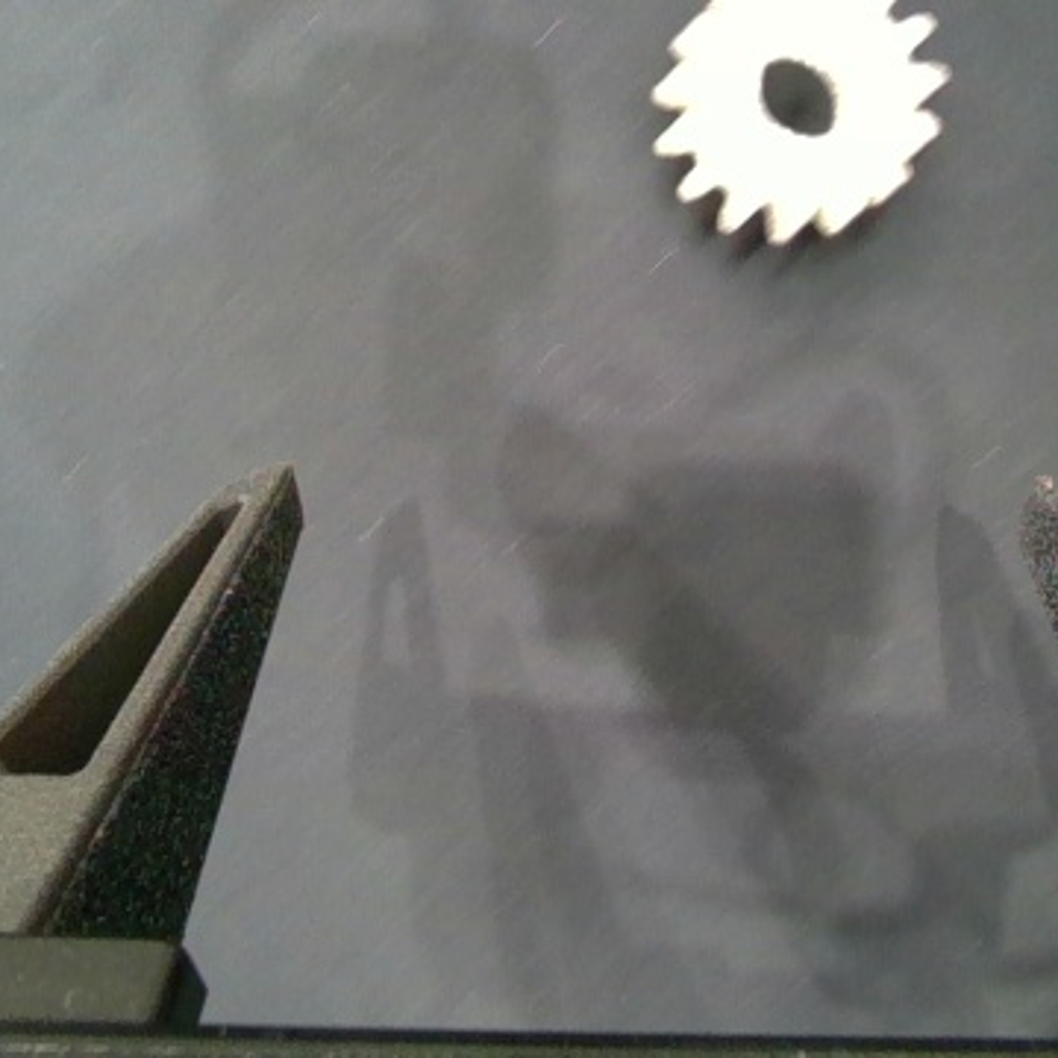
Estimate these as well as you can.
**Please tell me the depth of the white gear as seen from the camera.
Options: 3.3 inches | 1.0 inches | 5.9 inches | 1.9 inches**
5.9 inches

